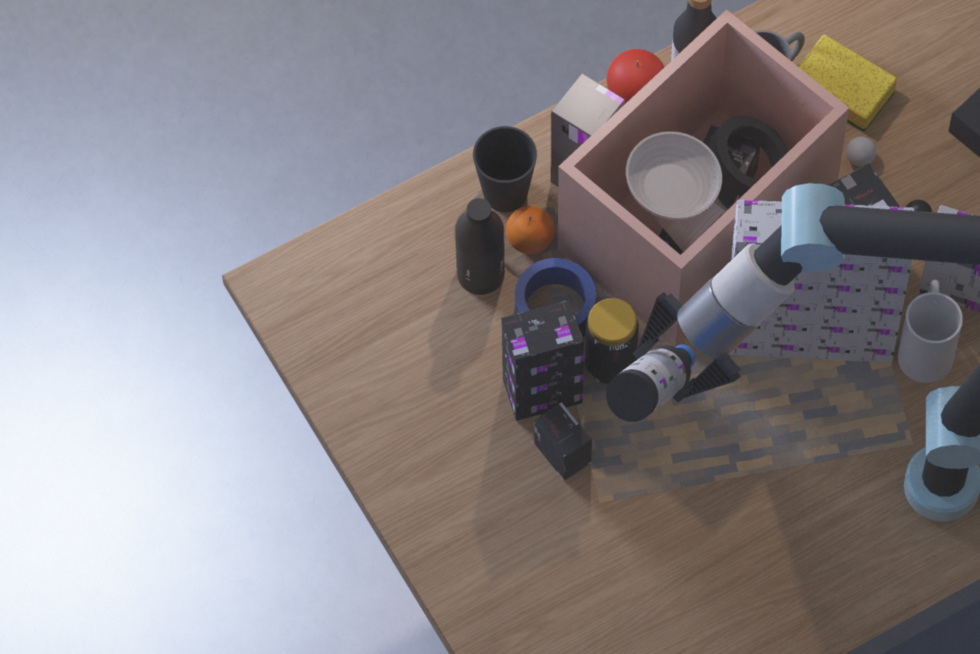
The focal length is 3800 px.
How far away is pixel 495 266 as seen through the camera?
4.686 metres

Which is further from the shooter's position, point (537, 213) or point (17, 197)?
point (17, 197)

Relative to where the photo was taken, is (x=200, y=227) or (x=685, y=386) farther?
(x=200, y=227)

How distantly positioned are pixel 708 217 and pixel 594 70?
4.489ft

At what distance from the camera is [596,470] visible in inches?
182.57

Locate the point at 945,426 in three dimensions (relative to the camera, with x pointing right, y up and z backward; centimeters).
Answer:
(53.0, -11.5, -442.6)

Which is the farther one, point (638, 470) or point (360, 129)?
point (360, 129)

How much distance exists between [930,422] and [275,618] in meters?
1.432

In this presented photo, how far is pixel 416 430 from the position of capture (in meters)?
4.664

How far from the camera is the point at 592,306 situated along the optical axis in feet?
15.356

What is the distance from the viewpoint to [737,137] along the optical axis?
4755 mm

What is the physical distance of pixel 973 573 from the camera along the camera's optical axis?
15.005ft

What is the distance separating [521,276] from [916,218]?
2.292 ft

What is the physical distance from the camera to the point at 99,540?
562.8 centimetres

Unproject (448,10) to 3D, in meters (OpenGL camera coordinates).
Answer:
(-0.066, 0.501, -6.015)

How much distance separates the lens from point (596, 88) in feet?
15.272

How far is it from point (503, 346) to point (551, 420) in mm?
107
